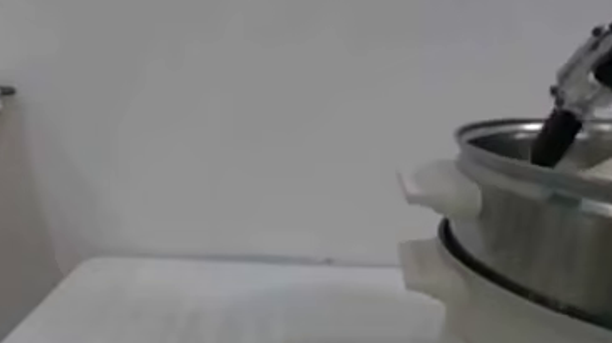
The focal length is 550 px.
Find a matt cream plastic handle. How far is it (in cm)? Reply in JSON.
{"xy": [437, 187], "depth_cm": 34.2}
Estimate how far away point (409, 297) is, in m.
0.638
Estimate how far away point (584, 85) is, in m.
0.347
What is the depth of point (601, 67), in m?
0.338
